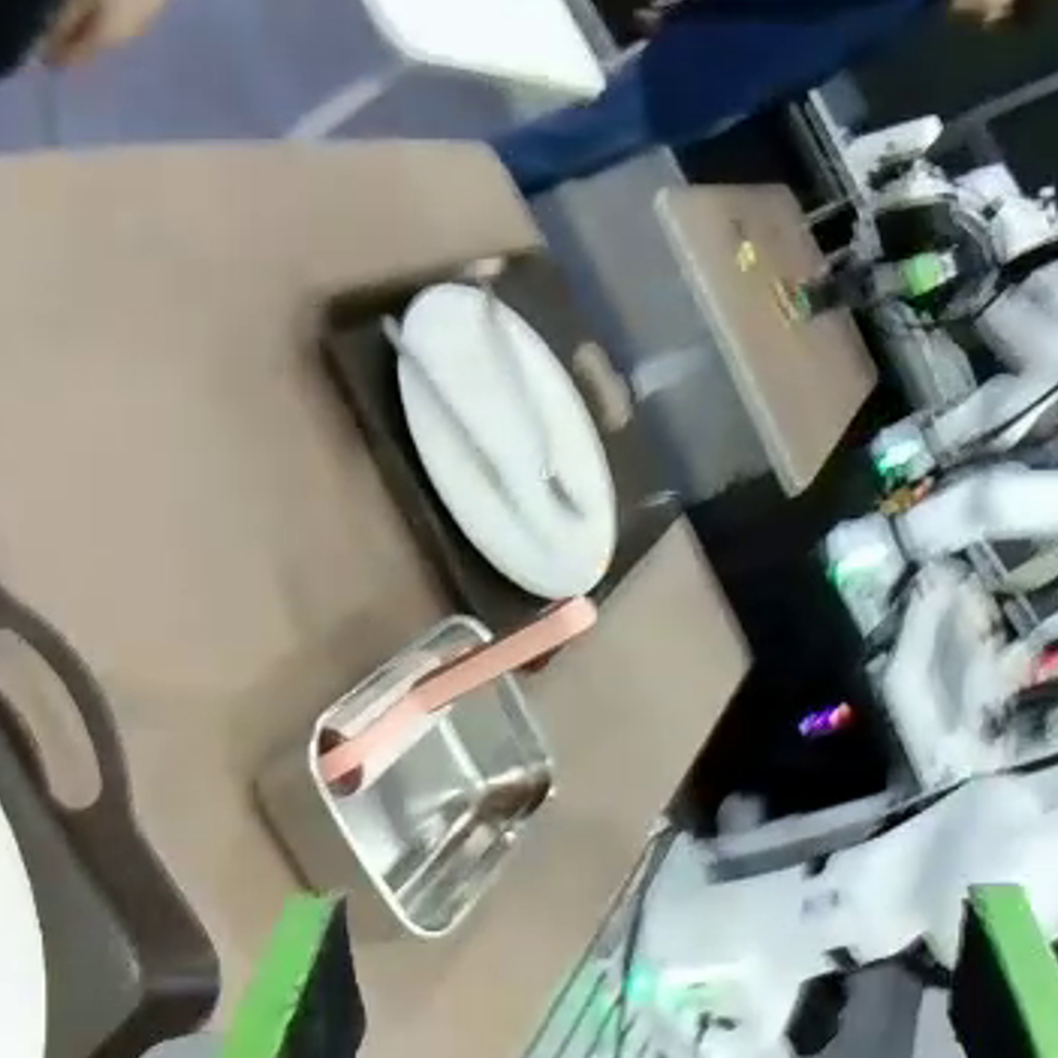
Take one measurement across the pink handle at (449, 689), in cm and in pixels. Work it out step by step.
Actual span ≈ 15.7 cm
Endpoints: (320, 775), (586, 598)
Span in pixels = √((586 - 320)² + (775 - 598)²) = 320 px
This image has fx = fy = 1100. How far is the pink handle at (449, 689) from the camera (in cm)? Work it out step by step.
Depth = focal length · actual span / span in pixels = 1100 · 15.7 / 320 = 54.0 cm
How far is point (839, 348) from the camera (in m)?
2.54
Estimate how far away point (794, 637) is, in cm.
202.2
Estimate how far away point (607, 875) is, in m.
0.77
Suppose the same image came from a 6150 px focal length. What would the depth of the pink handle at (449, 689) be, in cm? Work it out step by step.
Depth = focal length · actual span / span in pixels = 6150 · 15.7 / 320 = 301.7 cm
